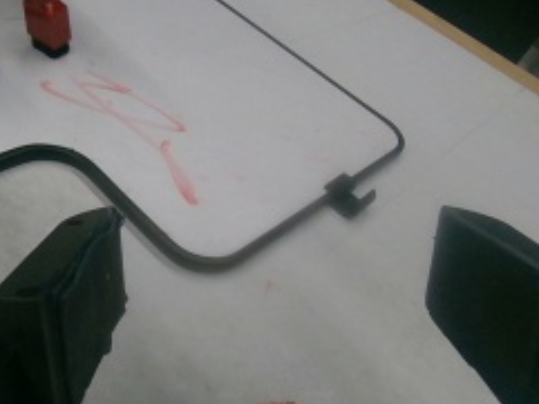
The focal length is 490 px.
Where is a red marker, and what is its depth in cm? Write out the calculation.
Pixel: (45, 10)
Opposite edges: (26, 10), (64, 4)
Size in pixels = √((64 − 26)² + (10 − 4)²) = 38 px
True size ≈ 1.6 cm
Distance from the camera = focal length × true size ÷ size in pixels = 490 × 1.6 ÷ 38 = 20.6 cm
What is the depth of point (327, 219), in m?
0.206
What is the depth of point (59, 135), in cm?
19.0
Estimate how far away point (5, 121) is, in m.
0.186
